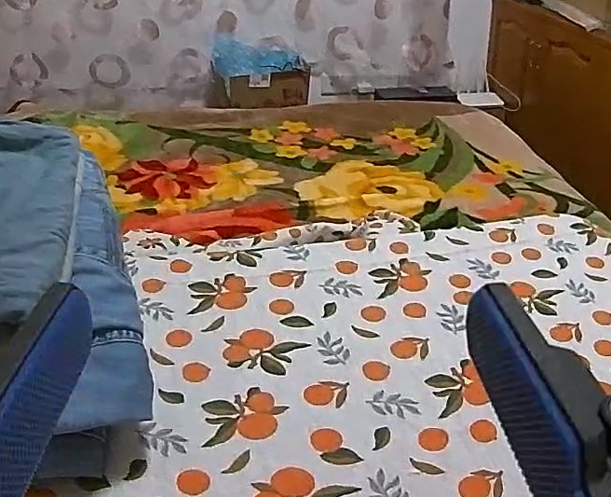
**Question:** Along the optical axis, what's the offset from pixel <396, 262> to pixel <424, 161>?
[A] 0.789 meters [B] 2.116 meters [C] 1.292 meters [D] 0.482 meters
**Answer:** A

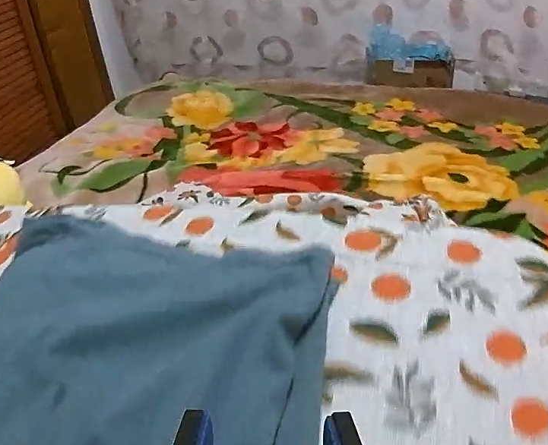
**Question:** Along the optical axis, what's the offset from pixel <269, 298> to pixel <263, 84>?
[A] 1.997 meters [B] 3.469 meters [C] 1.150 meters
**Answer:** C

